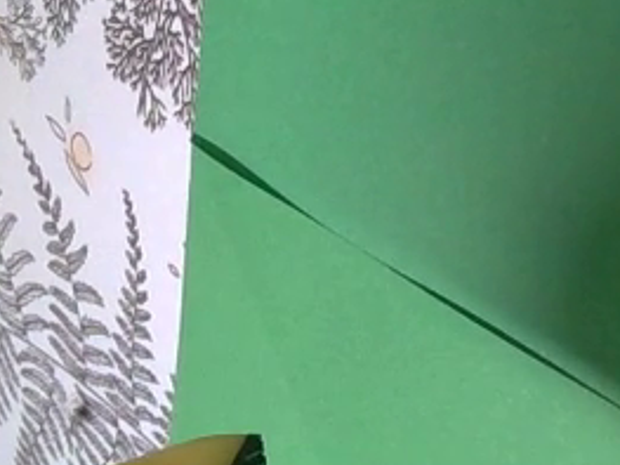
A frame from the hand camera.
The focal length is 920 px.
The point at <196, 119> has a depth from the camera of 0.153 m.
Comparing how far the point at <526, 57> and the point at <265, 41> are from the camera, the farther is the point at <265, 41>.
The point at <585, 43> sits 0.094 m from the camera.
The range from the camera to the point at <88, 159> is 0.183 m.
